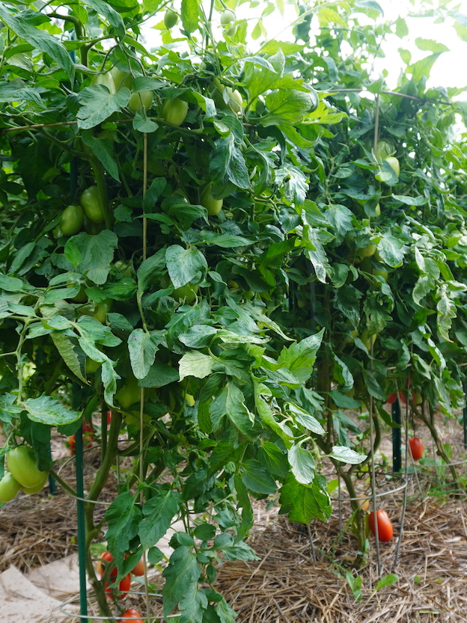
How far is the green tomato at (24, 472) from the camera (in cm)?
103.8
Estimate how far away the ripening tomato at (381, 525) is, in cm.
185.0
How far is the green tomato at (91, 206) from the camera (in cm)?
110.7
